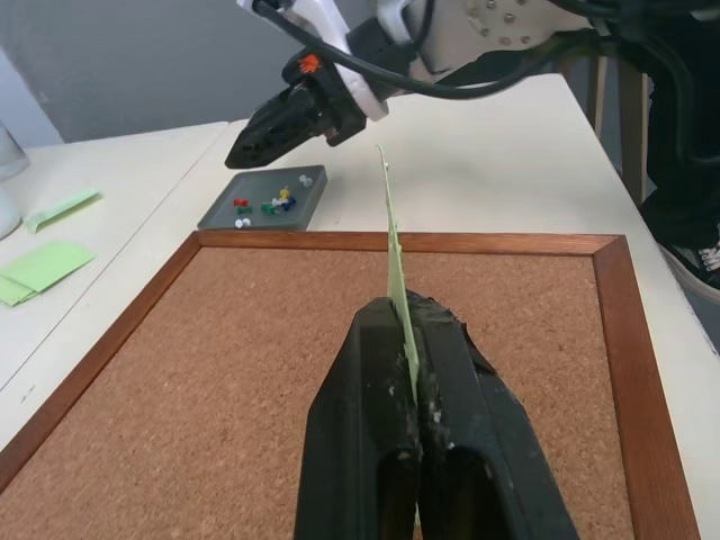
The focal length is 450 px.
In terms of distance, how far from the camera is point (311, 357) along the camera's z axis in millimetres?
229

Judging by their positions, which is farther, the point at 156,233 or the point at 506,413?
the point at 156,233

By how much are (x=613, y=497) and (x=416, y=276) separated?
0.468 feet

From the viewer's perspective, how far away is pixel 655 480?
0.16m

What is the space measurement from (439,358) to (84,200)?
20.94 inches

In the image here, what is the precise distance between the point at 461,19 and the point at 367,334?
0.23 m

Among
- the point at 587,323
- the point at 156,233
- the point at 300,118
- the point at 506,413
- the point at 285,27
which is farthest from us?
the point at 156,233

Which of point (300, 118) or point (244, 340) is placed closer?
point (244, 340)

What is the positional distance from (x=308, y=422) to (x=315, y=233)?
0.818ft

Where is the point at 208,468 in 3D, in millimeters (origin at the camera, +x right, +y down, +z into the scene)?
(-65, 84, 192)

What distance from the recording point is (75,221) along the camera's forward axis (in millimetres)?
452

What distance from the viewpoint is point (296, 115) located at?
283mm

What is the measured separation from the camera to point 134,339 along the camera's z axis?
0.27 metres

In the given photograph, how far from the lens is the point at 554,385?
0.633 feet

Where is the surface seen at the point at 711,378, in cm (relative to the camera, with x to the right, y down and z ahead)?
(15.5, 4.5, 19.2)

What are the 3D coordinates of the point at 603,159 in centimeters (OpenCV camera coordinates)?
(19.1, -9.1, 34.1)

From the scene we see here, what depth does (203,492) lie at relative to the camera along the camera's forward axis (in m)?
0.18

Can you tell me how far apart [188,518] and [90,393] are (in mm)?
106

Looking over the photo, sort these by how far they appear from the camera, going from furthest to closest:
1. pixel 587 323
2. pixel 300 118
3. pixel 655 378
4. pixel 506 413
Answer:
pixel 300 118, pixel 587 323, pixel 655 378, pixel 506 413

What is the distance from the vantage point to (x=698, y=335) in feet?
0.68

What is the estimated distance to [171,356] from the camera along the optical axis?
25.0 centimetres

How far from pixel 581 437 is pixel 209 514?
15.1cm

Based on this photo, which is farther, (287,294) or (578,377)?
(287,294)
